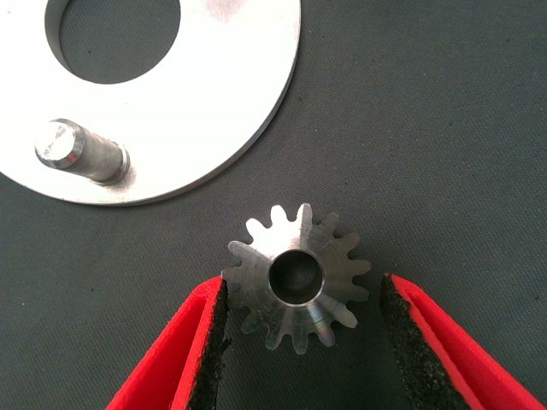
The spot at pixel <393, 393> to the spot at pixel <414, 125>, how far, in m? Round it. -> 0.09 meters
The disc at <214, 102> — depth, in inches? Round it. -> 4 inches
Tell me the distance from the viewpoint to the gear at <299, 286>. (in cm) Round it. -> 11 centimeters
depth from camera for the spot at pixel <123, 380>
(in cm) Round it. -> 11 centimeters
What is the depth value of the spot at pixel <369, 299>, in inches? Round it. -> 4 inches
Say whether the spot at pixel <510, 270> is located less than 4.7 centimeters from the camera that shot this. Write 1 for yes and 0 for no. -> 0
